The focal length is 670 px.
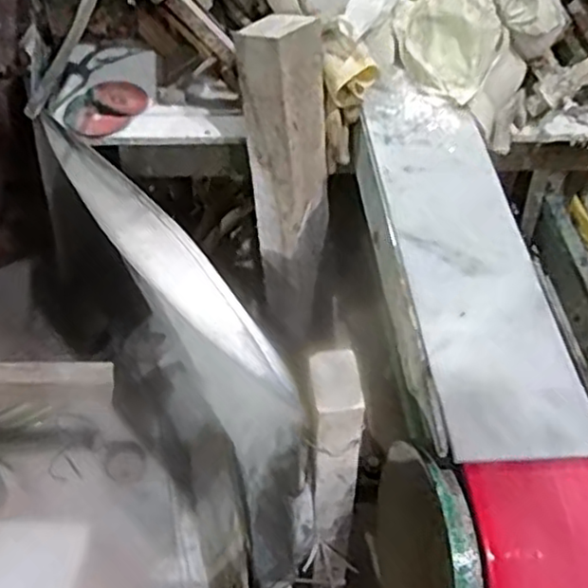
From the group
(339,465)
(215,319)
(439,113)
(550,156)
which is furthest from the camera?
(550,156)

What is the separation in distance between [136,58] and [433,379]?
2.477 feet

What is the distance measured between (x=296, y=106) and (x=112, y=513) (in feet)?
2.80

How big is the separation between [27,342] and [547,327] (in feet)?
4.18

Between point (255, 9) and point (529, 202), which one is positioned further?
point (529, 202)

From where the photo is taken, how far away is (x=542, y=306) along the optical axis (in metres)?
0.77

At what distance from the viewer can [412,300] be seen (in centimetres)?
74.7

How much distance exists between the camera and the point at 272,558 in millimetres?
1016

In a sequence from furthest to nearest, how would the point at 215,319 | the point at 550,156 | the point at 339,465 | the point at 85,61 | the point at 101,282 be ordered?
the point at 101,282, the point at 550,156, the point at 85,61, the point at 215,319, the point at 339,465

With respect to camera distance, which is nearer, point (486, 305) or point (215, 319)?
point (486, 305)

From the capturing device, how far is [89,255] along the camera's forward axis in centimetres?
161.1

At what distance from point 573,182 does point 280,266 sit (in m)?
1.12

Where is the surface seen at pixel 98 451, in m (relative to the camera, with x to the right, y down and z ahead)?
(-0.411, 0.331, 1.362)

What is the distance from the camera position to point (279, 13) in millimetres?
903

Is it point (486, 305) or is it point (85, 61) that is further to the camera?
point (85, 61)

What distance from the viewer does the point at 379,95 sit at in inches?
37.78

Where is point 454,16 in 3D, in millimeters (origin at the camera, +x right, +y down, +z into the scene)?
(215, -373, 974)

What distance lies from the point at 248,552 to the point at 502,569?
57.2 cm

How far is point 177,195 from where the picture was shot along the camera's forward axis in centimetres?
120.1

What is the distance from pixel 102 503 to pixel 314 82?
890 millimetres

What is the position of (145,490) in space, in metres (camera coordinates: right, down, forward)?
(-0.298, 0.395, 1.305)

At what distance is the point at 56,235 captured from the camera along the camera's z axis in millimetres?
1600

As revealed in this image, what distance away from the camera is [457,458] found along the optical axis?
2.085 ft
